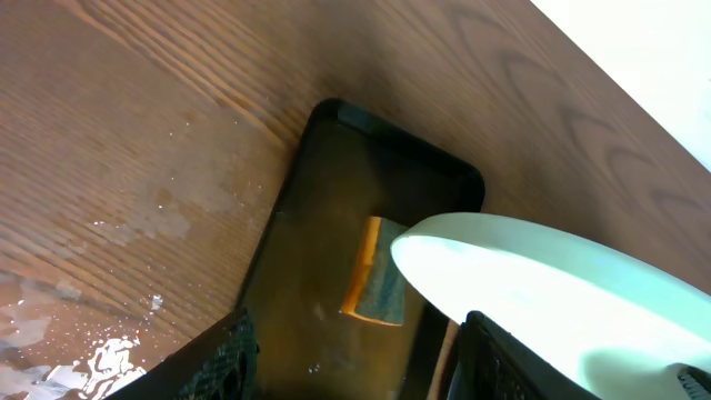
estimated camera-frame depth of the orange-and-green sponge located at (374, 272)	0.32m
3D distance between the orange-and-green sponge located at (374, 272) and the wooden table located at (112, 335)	0.21m
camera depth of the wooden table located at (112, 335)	0.28m
